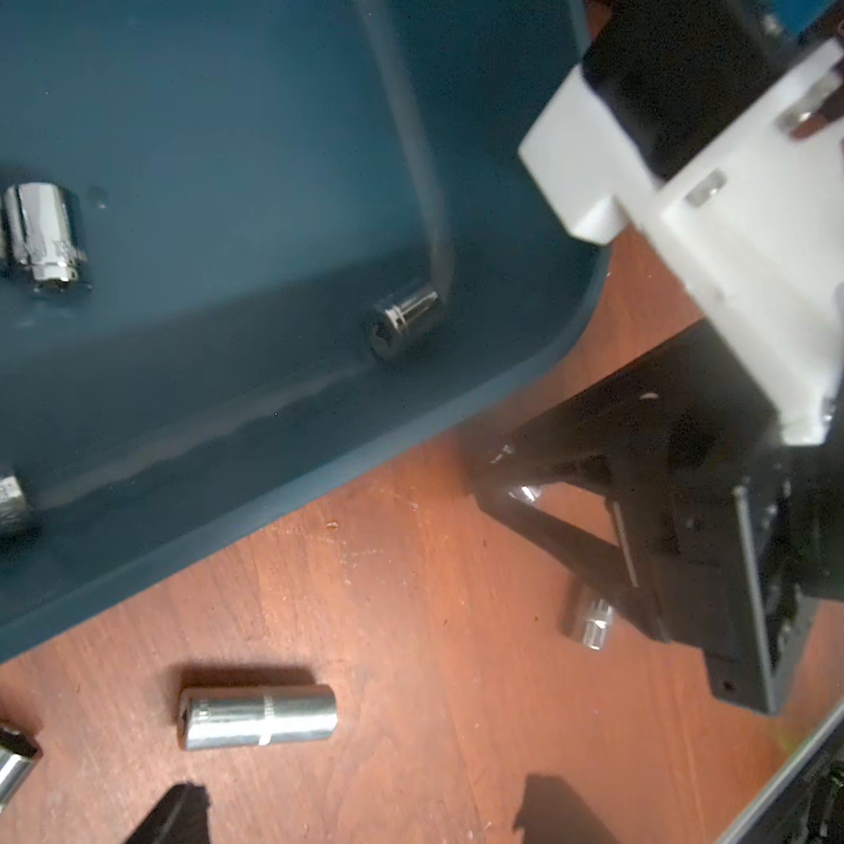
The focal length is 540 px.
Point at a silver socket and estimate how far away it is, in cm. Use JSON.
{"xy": [225, 716], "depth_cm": 15.9}
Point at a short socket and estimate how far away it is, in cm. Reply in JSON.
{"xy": [39, 204], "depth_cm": 13.0}
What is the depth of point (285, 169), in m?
0.171
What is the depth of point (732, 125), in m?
0.104
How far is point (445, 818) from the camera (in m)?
0.222
